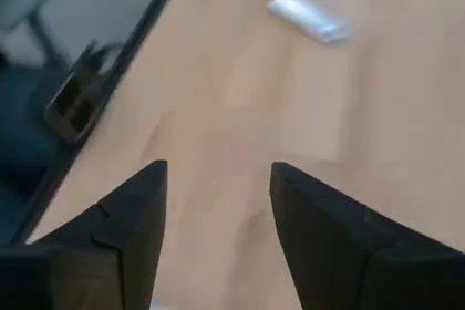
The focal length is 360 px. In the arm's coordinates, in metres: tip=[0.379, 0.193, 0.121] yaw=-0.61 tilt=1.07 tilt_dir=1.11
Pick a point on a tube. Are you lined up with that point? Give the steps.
Tube: at (309, 17)
Going straight down, the gripper lands at: (268, 281)
Offset right in the picture ≈ 0.063 m
Offset up in the picture ≈ 0.205 m
Picture right, in the arm's axes = (cos(yaw), sin(yaw)) = (cos(-0.61), sin(-0.61)) = (0.820, -0.573)
Picture up, in the arm's axes = (-sin(yaw), cos(yaw)) = (0.573, 0.820)
Move = offset right * picture right + offset up * picture up = 0.063 * (0.820, -0.573) + 0.205 * (0.573, 0.820) = (0.169, 0.132) m
Goal = tip + move = (0.379, 0.193) + (0.169, 0.132) = (0.548, 0.325) m
Length of the move = sqrt(0.169^2 + 0.132^2) = 0.214 m
Lined up (within 0.02 m)? 0.214 >= 0.02, so no
